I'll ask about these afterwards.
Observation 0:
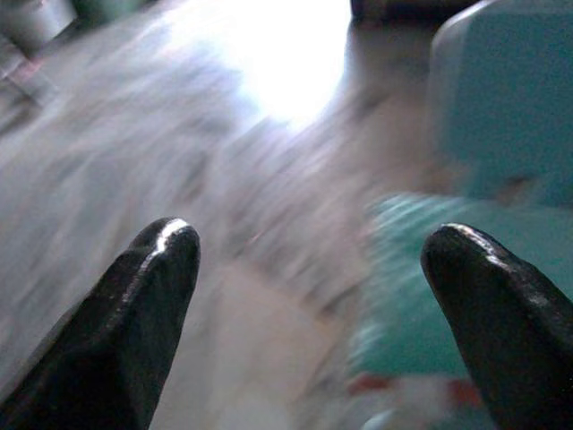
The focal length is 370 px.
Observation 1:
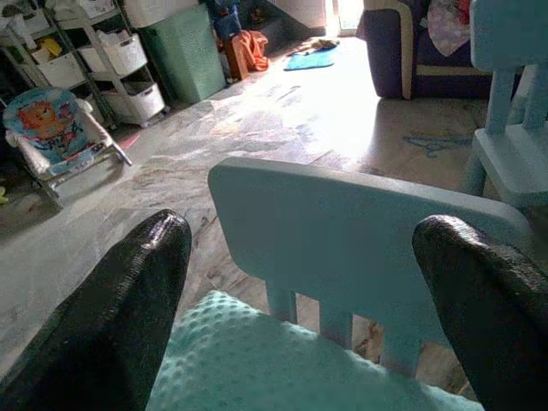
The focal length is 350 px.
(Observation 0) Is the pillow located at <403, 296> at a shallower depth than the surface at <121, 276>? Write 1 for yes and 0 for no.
0
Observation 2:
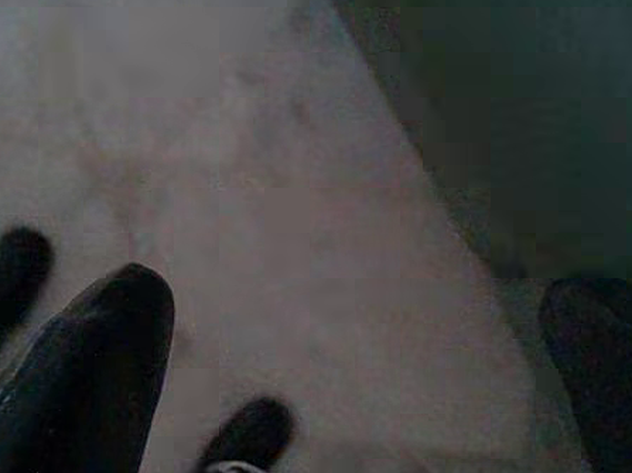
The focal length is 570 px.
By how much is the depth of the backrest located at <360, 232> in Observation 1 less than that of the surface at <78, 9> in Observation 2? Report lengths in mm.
306 millimetres
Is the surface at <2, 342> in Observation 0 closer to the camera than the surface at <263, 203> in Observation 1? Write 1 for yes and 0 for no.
0
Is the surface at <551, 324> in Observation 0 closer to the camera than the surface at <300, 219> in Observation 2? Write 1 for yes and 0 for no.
1
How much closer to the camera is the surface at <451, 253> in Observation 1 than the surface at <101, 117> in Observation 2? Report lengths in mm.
594 millimetres
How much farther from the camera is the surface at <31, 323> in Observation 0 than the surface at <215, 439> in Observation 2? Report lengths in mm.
224 millimetres
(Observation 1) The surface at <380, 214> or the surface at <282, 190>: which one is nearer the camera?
the surface at <380, 214>
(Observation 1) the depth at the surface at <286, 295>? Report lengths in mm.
522 millimetres
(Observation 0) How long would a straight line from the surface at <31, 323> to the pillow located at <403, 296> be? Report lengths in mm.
907 millimetres
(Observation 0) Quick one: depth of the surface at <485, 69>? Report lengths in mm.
391 millimetres
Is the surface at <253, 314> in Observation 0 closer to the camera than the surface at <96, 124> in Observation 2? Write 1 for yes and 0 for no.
0
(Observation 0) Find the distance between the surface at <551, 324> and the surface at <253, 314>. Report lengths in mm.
842 millimetres
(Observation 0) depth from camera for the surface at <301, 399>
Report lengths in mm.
777 millimetres
